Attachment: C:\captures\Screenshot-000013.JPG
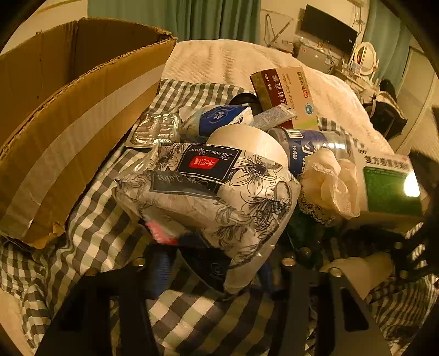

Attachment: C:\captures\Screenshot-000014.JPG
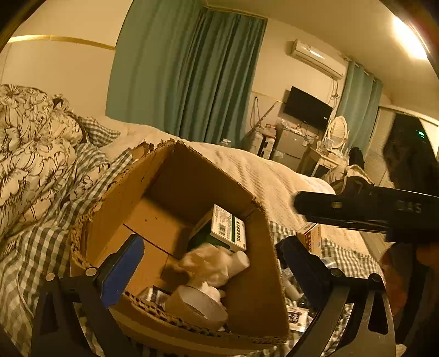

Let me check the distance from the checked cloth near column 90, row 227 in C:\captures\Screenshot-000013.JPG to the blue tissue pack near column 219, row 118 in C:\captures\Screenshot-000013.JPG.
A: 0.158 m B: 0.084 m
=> A: 0.158 m
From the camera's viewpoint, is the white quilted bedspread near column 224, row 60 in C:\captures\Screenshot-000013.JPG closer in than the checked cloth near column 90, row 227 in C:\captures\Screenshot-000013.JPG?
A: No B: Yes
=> A: No
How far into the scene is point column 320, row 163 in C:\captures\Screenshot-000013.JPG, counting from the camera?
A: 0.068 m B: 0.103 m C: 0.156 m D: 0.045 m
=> B: 0.103 m
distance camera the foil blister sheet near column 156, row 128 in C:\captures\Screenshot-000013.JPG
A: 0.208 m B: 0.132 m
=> A: 0.208 m
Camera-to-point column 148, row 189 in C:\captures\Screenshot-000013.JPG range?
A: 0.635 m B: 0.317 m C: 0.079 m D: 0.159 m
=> C: 0.079 m
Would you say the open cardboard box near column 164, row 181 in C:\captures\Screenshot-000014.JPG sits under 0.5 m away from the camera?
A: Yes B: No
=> A: Yes
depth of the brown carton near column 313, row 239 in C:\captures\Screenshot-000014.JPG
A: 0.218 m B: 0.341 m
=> B: 0.341 m
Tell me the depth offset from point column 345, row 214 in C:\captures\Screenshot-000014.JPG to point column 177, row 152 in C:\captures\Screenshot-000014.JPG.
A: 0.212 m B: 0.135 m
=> A: 0.212 m
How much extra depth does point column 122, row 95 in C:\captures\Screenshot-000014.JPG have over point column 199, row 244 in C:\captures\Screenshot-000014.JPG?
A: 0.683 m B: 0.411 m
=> A: 0.683 m
